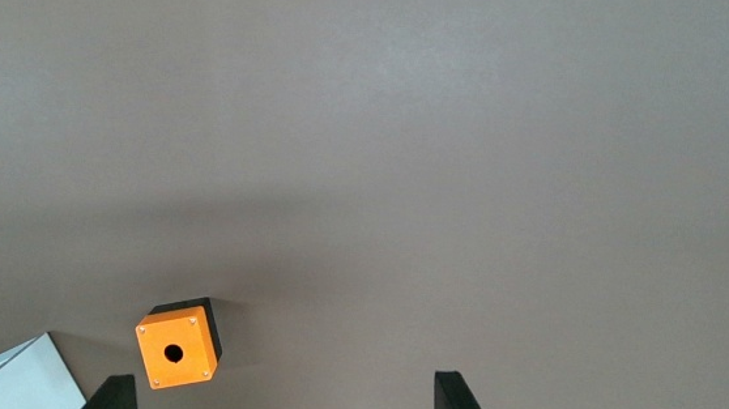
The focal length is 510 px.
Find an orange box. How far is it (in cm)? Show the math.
Position in the image: (178, 337)
Endpoints: (141, 351), (218, 336)
Apparent span = sqrt((218 - 141)^2 + (351 - 336)^2) = 78 px
Physical span: about 8.8 cm
Depth = focal length * physical span / apparent span = 510 * 8.8 / 78 = 57.5 cm
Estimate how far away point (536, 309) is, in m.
0.615
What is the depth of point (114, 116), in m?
0.589
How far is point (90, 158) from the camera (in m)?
0.596
